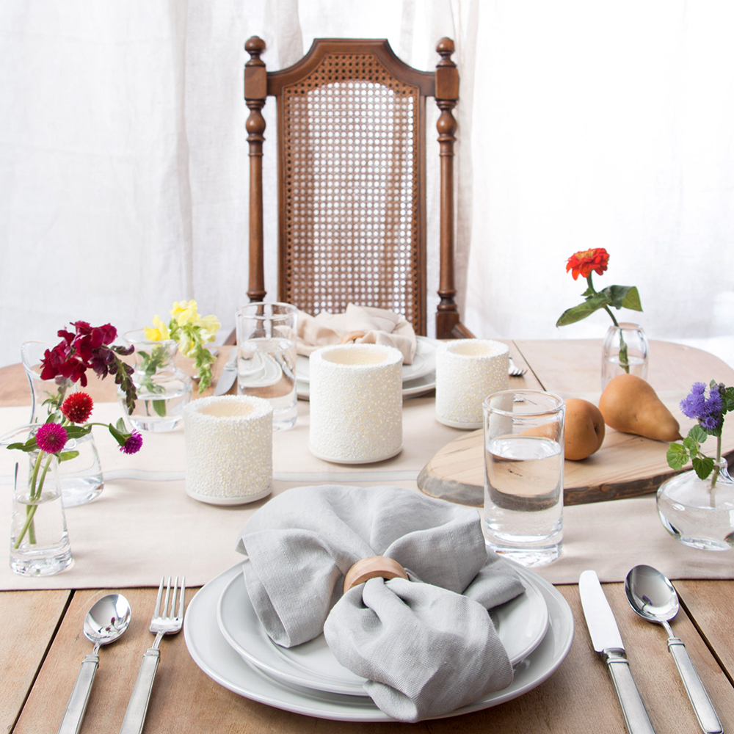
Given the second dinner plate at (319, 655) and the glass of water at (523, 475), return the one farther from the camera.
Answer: The glass of water
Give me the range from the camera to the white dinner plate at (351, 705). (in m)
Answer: 0.767 m
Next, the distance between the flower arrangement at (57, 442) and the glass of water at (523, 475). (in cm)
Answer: 36.6 cm
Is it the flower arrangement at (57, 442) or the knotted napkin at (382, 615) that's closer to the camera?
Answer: The knotted napkin
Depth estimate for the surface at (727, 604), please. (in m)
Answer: 0.903 m
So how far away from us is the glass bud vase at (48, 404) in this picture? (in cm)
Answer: 116.6 cm
